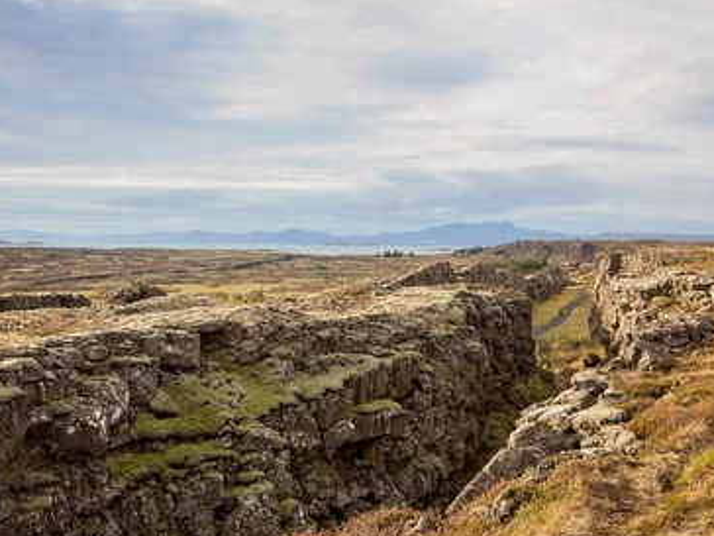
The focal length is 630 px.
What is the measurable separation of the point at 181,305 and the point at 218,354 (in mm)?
8692

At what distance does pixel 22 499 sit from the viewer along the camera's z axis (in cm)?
1813

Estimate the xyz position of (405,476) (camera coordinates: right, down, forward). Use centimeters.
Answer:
(223, 973, 2909)

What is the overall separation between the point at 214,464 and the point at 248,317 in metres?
8.76

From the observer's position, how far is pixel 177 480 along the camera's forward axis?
69.4ft

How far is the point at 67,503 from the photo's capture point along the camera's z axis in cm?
1887

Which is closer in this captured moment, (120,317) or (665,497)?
(665,497)

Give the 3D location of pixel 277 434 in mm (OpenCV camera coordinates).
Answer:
(-3106, 6522, 24256)

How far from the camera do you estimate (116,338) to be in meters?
23.4

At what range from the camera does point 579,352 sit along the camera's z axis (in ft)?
219

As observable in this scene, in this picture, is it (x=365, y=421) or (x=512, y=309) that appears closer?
(x=365, y=421)

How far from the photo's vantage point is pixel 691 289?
49.9 meters

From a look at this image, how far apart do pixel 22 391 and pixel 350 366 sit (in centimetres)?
1484

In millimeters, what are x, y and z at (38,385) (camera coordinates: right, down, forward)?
(-9976, 3701, 19396)

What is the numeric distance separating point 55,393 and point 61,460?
2.09 m

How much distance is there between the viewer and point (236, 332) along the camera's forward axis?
91.5ft

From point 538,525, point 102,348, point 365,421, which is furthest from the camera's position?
point 365,421

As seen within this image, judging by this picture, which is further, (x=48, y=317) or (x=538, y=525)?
(x=48, y=317)

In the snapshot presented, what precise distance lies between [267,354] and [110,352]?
7461 mm

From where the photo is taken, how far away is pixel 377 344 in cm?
3315

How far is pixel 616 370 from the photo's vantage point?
106ft

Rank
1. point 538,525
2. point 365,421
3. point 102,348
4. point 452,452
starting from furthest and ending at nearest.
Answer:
point 452,452 > point 365,421 > point 102,348 > point 538,525

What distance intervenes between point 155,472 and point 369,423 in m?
10.2
